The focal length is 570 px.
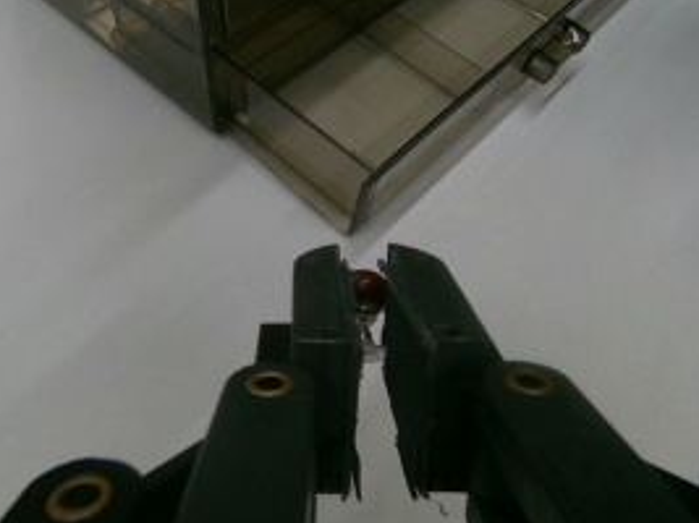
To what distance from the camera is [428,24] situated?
0.816ft

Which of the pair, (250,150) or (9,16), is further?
(9,16)

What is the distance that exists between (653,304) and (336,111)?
128 millimetres

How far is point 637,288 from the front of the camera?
7.63 inches

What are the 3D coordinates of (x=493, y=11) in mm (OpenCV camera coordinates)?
(63, -111, 258)

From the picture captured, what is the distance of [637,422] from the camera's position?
0.170 m

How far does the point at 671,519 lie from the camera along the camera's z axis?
0.167 feet

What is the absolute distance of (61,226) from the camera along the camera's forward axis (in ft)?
0.587

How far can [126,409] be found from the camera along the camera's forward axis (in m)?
0.153

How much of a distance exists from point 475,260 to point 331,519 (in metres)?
0.093

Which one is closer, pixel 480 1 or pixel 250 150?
pixel 250 150

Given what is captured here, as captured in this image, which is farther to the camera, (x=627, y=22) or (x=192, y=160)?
(x=627, y=22)

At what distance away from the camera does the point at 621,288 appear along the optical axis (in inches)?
7.60

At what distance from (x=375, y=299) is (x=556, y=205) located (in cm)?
13.7

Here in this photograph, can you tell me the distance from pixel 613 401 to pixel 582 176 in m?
0.085

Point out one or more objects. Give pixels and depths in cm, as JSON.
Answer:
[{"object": "tiny red bead", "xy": [370, 288], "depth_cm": 9.2}]

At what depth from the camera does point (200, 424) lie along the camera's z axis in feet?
0.503

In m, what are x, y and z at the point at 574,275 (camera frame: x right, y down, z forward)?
(0.074, 0.005, 0.194)
